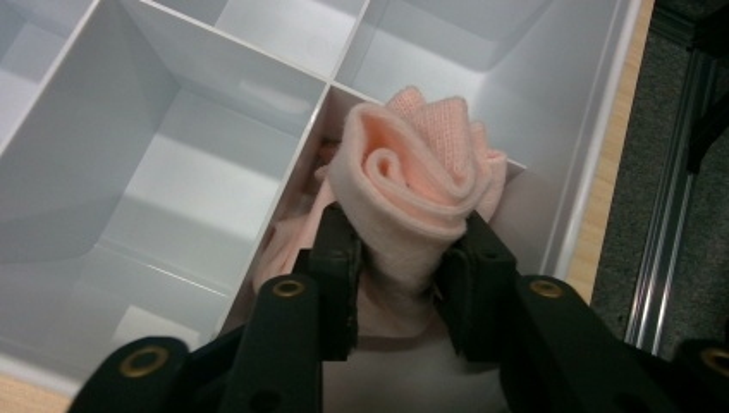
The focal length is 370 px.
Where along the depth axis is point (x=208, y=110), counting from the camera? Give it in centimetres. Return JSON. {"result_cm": 14.7}
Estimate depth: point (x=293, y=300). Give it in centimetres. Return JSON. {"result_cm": 6.7}
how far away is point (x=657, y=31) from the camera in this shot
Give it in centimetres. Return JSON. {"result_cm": 98.6}
